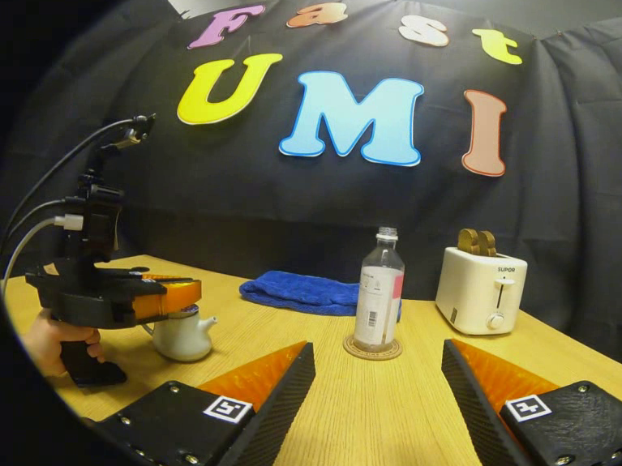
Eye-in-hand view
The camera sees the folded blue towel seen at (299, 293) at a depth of 20 in.
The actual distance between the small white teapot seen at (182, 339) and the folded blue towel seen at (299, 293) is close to 11 in.
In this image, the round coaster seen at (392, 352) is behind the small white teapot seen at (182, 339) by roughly 3 in.
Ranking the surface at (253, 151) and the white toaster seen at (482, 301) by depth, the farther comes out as the surface at (253, 151).
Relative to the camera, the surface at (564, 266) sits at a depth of 19 in.
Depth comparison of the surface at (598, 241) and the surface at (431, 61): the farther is the surface at (431, 61).
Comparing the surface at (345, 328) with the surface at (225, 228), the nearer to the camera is the surface at (345, 328).
